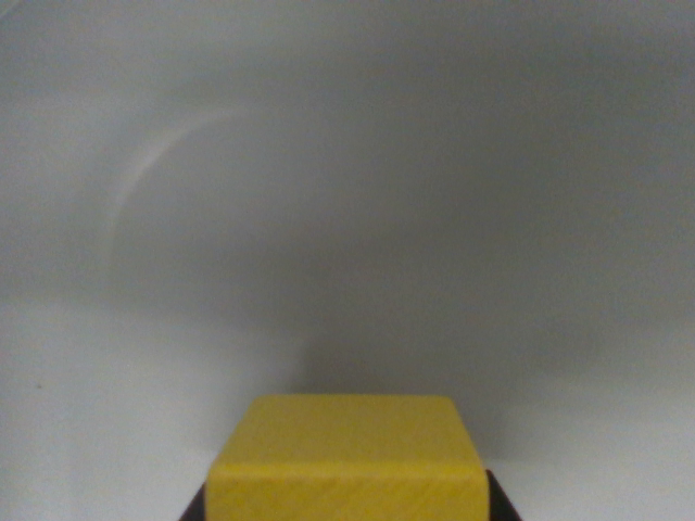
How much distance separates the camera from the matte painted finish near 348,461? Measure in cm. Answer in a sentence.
I'd say 11.2 centimeters.
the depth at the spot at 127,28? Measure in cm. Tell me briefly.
Roughly 14.7 centimeters.
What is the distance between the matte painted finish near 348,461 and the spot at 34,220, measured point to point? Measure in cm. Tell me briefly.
Just about 9.4 centimeters.
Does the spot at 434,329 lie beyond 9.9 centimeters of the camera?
Yes.
